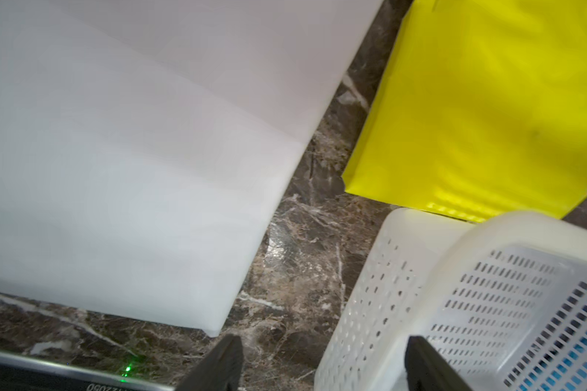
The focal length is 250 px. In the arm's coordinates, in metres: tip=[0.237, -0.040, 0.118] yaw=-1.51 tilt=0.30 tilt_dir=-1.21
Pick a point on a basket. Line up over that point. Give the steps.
Basket: pixel (548, 311)
Spot straight below the gripper: (284, 224)
Error right in the image: about 0.309 m
Error up in the image: about -0.139 m
Image right, in the arm's axes = (cos(yaw), sin(yaw)) = (cos(-1.51), sin(-1.51)) = (0.061, -0.998)
Image up, in the arm's axes = (-sin(yaw), cos(yaw)) = (0.998, 0.061)
Move = error right * image right + error up * image up = 0.309 * (0.061, -0.998) + (-0.139) * (0.998, 0.061) = (-0.120, -0.317) m
New position = tip + move = (0.237, -0.040) + (-0.120, -0.317) = (0.117, -0.357) m
Length of the move = sqrt((-0.120)^2 + (-0.317)^2) = 0.339 m
Already lined up (within 0.02 m)? 0.339 >= 0.02, so no
